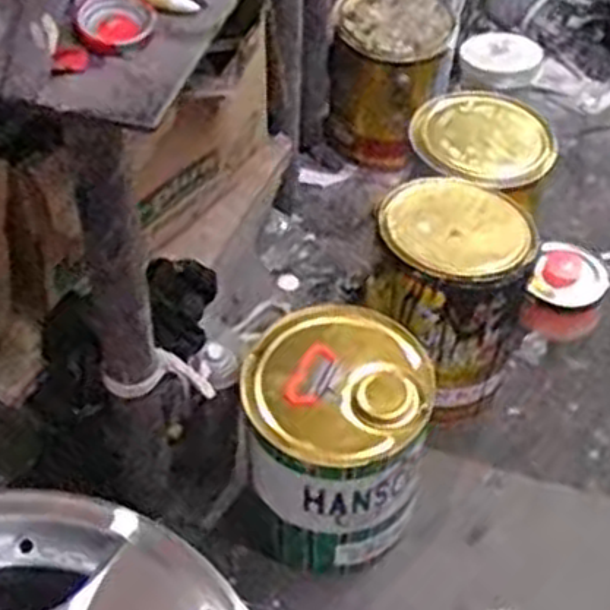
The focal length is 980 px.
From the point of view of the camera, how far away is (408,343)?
0.92 metres

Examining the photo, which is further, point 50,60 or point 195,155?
point 195,155

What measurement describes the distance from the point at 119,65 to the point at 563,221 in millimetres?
877

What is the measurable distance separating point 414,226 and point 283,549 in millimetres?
340

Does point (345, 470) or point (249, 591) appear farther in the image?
point (249, 591)

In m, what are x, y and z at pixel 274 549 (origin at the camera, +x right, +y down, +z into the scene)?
(-0.029, 0.232, 0.974)

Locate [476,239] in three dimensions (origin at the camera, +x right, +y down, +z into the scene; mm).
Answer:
(171, -66, 980)

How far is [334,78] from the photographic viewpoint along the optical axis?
1.40 m

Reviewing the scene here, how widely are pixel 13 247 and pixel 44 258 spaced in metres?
0.03

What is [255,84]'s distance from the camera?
1047 millimetres

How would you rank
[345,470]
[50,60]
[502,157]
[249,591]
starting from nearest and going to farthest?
[50,60], [345,470], [249,591], [502,157]

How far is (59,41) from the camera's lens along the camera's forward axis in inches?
22.26

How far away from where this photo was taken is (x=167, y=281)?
2.994 ft

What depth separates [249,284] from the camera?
1212 mm

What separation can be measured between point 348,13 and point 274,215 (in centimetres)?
32.9

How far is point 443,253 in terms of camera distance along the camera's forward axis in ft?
3.19

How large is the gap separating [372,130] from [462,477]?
1.947 ft

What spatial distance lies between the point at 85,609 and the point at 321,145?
833mm

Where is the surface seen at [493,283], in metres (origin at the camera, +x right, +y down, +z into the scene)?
(0.184, -0.022, 0.960)

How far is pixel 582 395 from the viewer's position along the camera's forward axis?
1124 mm

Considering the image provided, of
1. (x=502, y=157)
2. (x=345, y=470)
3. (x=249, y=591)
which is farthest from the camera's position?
(x=502, y=157)

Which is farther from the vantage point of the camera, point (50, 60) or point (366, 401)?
point (366, 401)

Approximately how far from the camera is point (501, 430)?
1083 mm
